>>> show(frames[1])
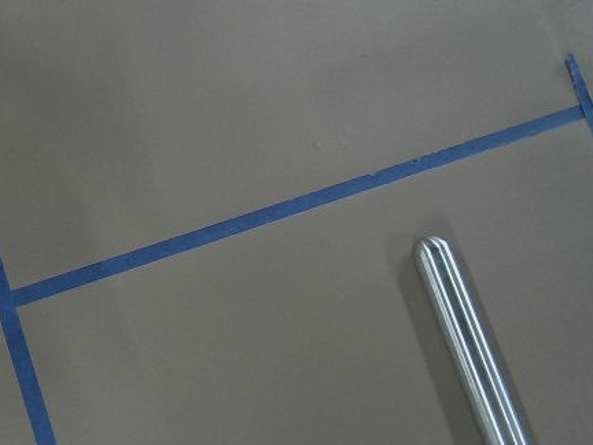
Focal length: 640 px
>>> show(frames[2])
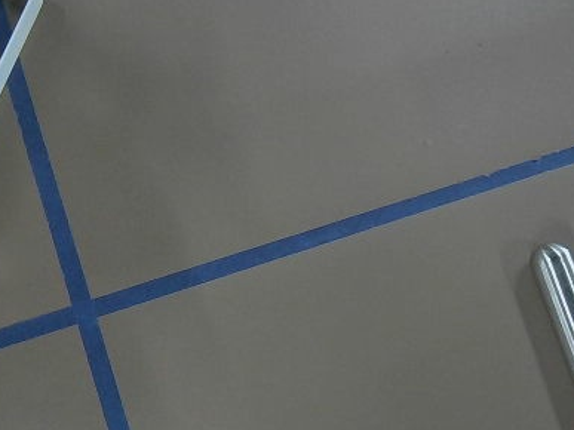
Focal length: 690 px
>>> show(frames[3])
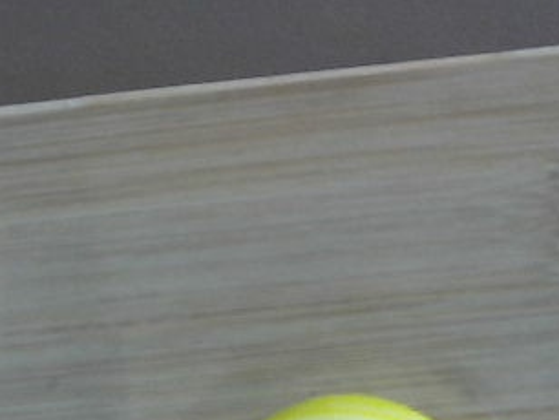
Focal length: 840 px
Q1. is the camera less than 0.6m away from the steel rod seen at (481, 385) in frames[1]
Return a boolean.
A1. True

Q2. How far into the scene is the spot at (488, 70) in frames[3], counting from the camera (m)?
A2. 0.153m

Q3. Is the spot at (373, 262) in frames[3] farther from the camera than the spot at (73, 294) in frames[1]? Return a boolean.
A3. False

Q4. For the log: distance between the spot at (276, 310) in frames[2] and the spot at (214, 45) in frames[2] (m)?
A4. 0.155m

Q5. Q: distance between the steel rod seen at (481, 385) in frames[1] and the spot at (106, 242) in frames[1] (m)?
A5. 0.241m

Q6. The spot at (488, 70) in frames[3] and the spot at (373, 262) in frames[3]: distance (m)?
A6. 0.041m

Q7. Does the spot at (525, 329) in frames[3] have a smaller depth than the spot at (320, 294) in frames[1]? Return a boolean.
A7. True

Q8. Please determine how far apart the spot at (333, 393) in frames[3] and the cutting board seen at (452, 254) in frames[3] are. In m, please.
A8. 0.034m

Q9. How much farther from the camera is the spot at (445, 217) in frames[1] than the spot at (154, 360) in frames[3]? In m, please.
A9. 0.258m

